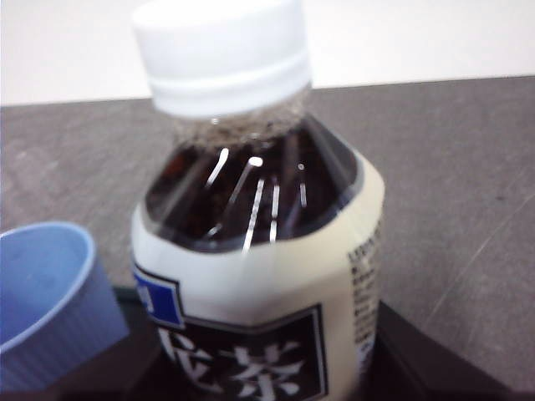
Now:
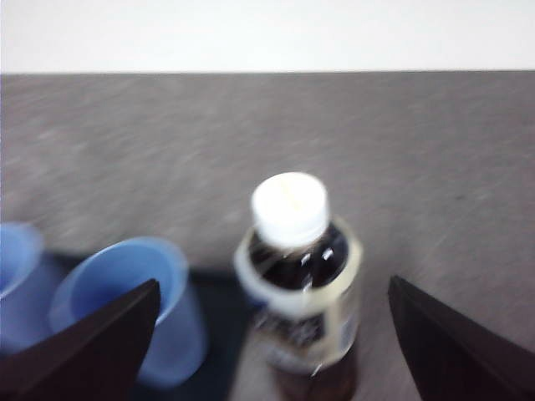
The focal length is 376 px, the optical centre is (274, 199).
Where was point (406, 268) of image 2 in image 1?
[440, 282]
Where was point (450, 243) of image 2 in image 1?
[495, 250]
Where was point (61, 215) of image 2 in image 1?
hidden
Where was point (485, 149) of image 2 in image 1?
[523, 147]
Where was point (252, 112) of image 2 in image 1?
hidden
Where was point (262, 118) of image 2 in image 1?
hidden
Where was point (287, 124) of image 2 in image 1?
hidden
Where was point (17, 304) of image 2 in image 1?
out of view
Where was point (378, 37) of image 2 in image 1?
[387, 45]
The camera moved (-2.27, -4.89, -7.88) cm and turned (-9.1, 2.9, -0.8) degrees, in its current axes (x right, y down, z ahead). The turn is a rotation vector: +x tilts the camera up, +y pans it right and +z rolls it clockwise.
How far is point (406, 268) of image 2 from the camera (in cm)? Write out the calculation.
Match in image 1: (440, 282)
Lens distortion: small
Without the rotation = (440, 282) rotated by (9.1, -2.9, 0.8) degrees = (414, 222)
Disparity in y = 222 - 268 = -46 px
Pixels from centre = 222 - 199 = 23 px
Depth = (focal length * move down - pixels from centre * move ahead) / disparity = (376 * (-4.89) - 23 * (-7.88)) / (-46) = (-1838.64 - (-181.24)) / (-46) = -1657.4 / (-46) = 36.0 cm
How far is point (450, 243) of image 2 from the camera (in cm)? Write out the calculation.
Match in image 1: (495, 250)
Lens distortion: small
Without the rotation = (495, 250) rotated by (9.1, -2.9, 0.8) degrees = (468, 192)
Disparity in y = 192 - 243 = -51 px
Pixels from centre = 192 - 199 = -7 px
Depth = (focal length * move down - pixels from centre * move ahead) / disparity = (376 * (-4.89) - (-7) * (-7.88)) / (-51) = (-1838.64 - 55.16) / (-51) = -1893.8 / (-51) = 37.1 cm
